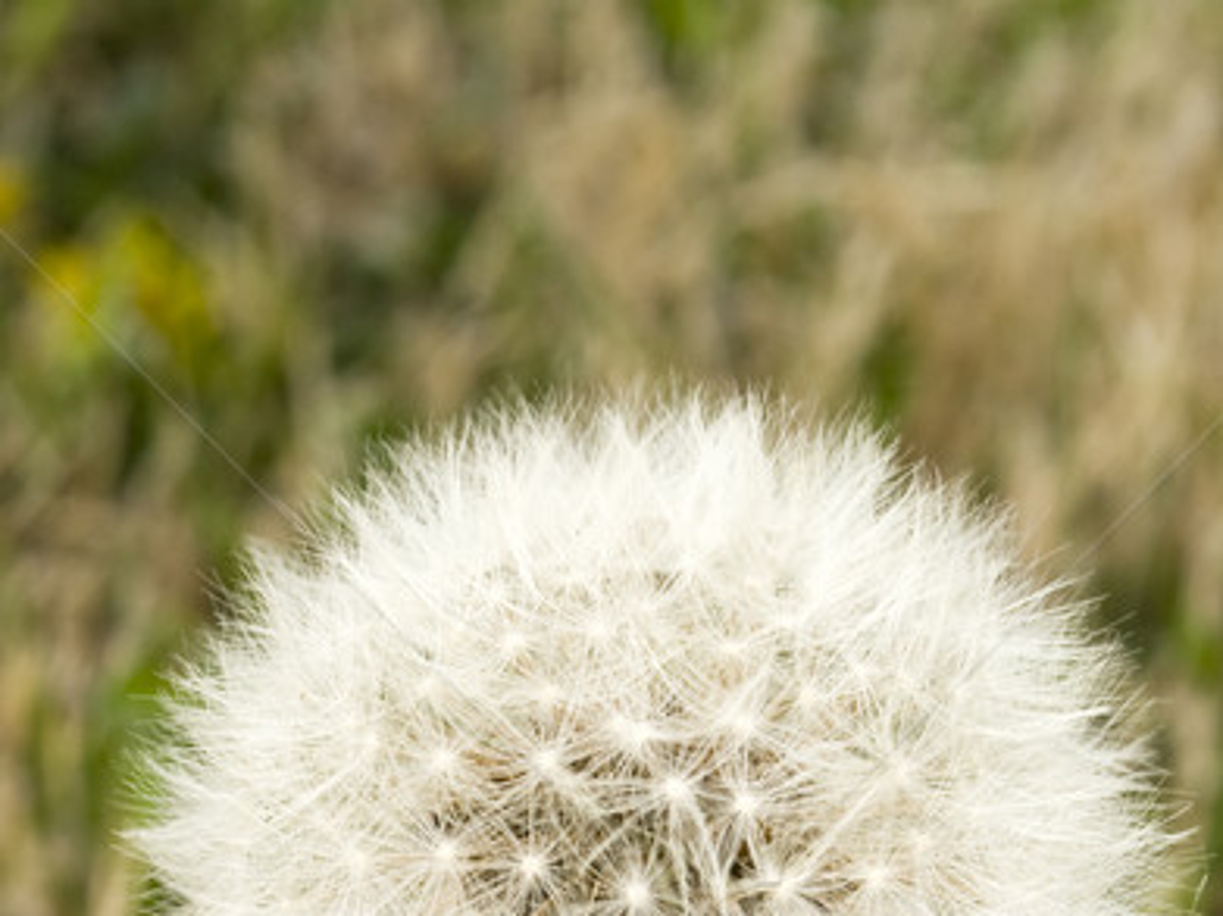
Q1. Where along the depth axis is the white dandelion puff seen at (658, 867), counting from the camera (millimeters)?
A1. The depth is 158 millimeters.

